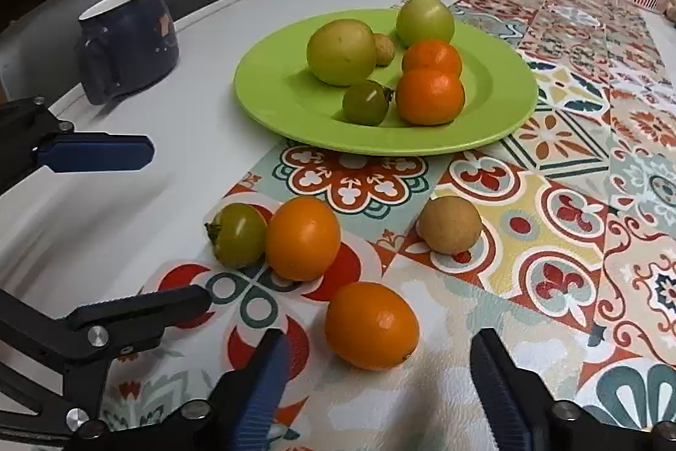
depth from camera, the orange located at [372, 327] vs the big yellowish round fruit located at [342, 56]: closer
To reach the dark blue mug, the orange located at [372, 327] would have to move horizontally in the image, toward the left.
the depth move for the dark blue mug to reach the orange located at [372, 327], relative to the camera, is closer
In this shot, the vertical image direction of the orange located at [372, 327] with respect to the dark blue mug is down.
